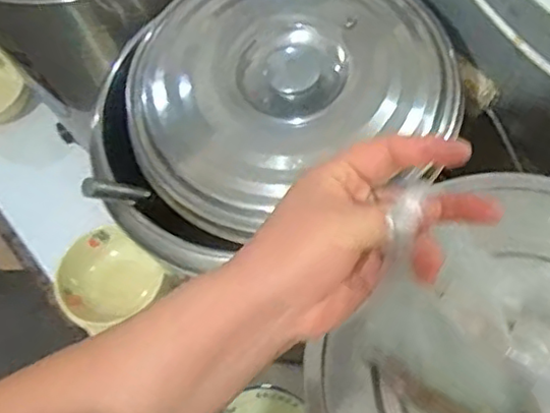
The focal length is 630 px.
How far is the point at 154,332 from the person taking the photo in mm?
345

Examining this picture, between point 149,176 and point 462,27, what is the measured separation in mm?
412

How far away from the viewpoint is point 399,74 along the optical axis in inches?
26.12

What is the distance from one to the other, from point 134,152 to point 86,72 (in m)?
0.32

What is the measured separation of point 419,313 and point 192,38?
436 mm

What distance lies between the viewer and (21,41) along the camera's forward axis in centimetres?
88.6

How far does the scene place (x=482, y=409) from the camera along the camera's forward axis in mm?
458

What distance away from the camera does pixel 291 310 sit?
1.115 feet

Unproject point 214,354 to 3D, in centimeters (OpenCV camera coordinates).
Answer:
(-3.0, 8.0, 34.5)

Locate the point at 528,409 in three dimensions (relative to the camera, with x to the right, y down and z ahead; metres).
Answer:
(0.190, 0.152, 0.439)

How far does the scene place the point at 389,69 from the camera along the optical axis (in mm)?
666

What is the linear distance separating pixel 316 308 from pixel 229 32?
447mm

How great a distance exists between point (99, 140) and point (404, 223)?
49.7 centimetres

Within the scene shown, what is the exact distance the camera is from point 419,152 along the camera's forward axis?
1.140ft

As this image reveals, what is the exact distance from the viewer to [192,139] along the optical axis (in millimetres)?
788

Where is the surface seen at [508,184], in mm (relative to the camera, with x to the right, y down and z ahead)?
(227, -21, 583)

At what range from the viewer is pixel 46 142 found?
135.6cm

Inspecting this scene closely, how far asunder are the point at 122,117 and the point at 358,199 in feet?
1.45
